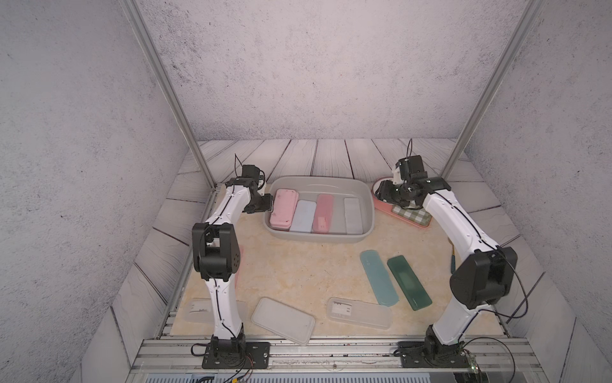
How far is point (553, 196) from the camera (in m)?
0.679
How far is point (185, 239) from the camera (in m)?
1.024
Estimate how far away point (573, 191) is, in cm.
62.4
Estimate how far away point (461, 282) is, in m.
0.498
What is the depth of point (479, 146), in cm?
97.8
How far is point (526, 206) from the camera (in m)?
0.769
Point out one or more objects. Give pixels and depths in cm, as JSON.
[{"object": "grey flat pencil case", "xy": [297, 325], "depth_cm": 78.2}, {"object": "dark green pencil case", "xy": [418, 299], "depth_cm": 83.9}, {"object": "teal pencil case", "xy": [382, 285], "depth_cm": 89.4}, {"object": "aluminium front rail", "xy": [359, 359], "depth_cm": 74.1}]
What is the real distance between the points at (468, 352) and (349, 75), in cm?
99.6
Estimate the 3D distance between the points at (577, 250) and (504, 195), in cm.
28.3
